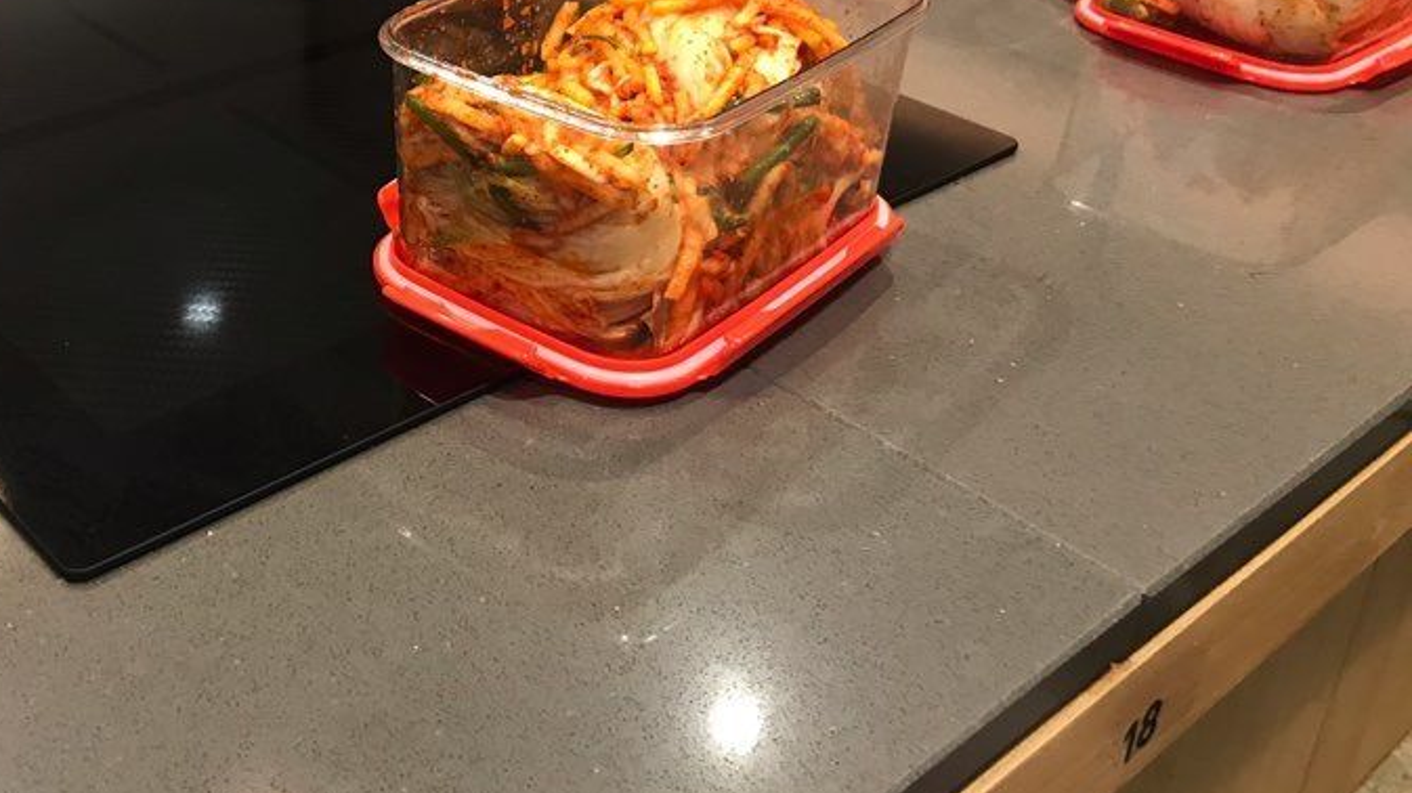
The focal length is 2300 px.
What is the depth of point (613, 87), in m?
0.915
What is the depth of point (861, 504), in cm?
86.9
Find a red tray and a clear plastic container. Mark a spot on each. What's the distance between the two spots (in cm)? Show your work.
Red tray: pixel (632, 370), depth ≈ 90.1 cm
Clear plastic container: pixel (636, 181), depth ≈ 87.8 cm
Offset across the image ≈ 7.5 cm
Depth offset = 90.1 − 87.8 = 2.3 cm
Total distance = √(offset across the image² + depth offset²) = √(7.5² + 2.3²) = 7.8 cm
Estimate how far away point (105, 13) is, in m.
1.117
